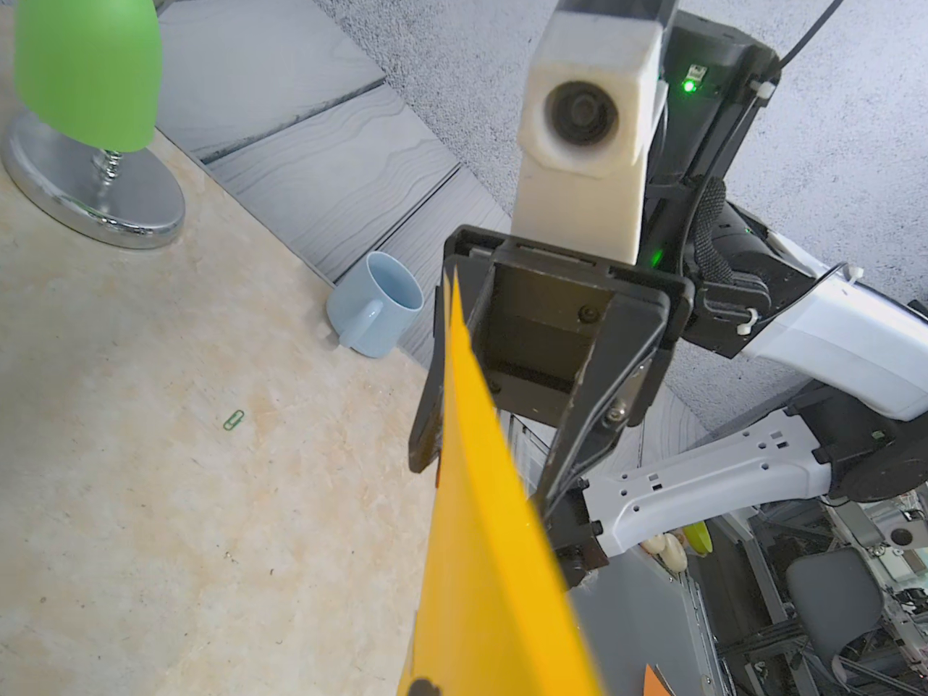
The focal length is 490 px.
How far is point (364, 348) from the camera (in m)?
0.62
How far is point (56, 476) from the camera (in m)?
0.32
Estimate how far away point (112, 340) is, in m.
0.40
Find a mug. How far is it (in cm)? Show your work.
Position in the image: (378, 297)
Edges: (343, 346), (402, 264)
Size in the image = √((402 - 343)² + (346 - 264)²) = 101 px
Real size ≈ 12.6 cm
Distance from the camera = focal length · real size / size in the image = 490 · 12.6 / 101 = 61.1 cm
